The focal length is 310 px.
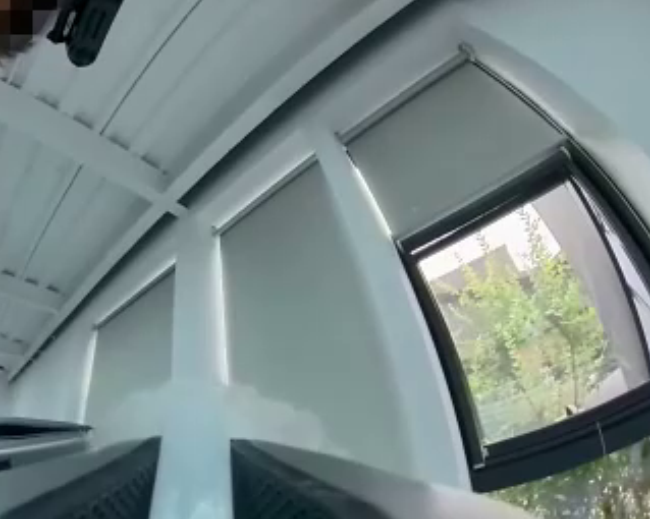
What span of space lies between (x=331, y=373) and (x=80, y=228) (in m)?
1.85

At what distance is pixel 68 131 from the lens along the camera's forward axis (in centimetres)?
106.5

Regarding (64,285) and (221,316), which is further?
(64,285)

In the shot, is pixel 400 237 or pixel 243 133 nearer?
pixel 400 237

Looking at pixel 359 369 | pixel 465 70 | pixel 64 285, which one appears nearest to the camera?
pixel 359 369

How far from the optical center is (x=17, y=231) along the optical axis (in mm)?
1408

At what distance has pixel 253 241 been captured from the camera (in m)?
1.48

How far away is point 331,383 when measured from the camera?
1.01 metres

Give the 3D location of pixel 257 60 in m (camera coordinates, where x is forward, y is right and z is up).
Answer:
(1.289, -0.247, 0.923)

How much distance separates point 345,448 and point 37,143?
199.5 cm

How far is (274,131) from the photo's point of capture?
1.46m

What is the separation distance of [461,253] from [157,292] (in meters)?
1.65

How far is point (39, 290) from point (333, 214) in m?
2.54

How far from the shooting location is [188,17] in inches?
40.73

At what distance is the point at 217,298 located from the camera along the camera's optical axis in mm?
1411

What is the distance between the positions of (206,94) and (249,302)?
1.02m

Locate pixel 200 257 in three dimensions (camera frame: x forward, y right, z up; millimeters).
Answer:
(1452, -609, 15)

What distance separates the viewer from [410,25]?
122.5cm

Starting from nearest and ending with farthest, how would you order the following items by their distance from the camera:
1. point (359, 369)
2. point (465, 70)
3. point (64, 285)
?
point (359, 369) → point (465, 70) → point (64, 285)

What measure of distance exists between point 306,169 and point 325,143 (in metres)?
0.24

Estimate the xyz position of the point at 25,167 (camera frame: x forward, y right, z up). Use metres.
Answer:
(1.159, -1.615, 0.585)

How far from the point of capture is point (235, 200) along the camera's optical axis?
5.124 feet

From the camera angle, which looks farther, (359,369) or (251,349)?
(251,349)
